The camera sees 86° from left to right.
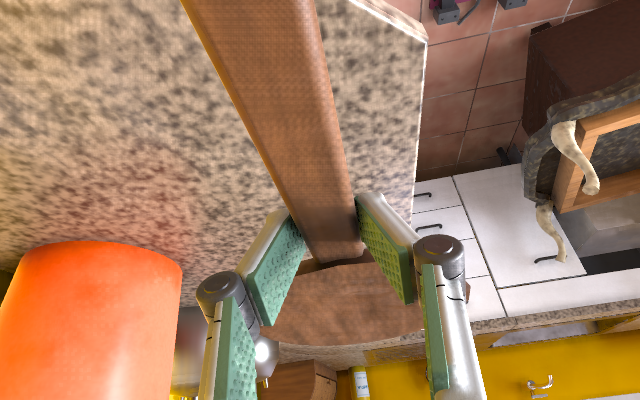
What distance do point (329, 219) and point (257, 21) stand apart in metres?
0.088

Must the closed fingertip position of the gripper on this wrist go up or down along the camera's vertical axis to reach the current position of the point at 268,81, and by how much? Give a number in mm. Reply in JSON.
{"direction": "up", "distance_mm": 45}

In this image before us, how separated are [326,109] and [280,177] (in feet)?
0.106

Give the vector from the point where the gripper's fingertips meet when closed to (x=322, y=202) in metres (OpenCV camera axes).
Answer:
(-0.003, -0.015, -0.023)

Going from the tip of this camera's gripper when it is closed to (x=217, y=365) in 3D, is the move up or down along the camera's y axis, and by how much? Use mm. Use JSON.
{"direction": "down", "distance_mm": 27}

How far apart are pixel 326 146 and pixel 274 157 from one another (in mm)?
17

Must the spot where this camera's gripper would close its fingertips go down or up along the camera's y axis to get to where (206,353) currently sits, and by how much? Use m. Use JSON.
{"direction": "down", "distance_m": 0.030}

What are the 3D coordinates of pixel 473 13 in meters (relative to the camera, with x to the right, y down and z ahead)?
(0.531, -0.645, 1.187)

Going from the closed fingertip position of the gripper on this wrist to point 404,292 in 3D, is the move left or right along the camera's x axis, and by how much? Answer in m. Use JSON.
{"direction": "right", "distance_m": 0.026}

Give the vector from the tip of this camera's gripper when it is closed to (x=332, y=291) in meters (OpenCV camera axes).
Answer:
(0.004, 0.047, 0.078)

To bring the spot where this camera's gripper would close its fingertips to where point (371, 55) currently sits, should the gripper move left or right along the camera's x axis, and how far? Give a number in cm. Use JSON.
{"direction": "right", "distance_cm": 3.7}

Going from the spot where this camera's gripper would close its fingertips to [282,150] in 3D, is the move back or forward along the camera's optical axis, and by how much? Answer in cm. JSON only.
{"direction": "back", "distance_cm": 5.0}

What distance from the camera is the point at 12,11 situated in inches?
8.72

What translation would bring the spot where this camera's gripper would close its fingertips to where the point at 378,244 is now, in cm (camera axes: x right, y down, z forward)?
(1.9, 0.2, -2.3)

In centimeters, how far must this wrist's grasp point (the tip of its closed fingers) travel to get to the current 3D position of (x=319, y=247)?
1.3

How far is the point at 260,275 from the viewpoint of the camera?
0.122 meters

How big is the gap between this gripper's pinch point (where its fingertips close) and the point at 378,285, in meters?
0.095

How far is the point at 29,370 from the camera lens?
0.374 m

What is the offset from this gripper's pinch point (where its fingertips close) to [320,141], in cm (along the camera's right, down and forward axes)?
(-0.4, -3.4, -5.1)

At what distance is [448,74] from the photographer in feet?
4.565
